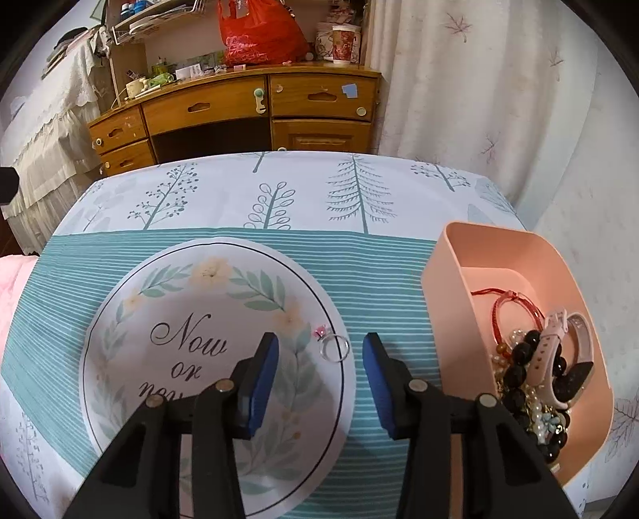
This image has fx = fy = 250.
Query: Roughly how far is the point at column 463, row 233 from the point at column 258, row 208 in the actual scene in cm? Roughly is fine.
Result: 17 centimetres
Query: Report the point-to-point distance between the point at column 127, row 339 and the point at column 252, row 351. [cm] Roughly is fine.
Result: 10 centimetres
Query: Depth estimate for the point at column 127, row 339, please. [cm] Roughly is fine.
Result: 13 centimetres
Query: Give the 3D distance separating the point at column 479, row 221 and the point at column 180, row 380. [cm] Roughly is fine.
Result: 29 centimetres
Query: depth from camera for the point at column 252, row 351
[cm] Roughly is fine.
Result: 13 centimetres
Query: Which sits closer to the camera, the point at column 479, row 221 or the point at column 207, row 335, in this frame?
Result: The point at column 207, row 335
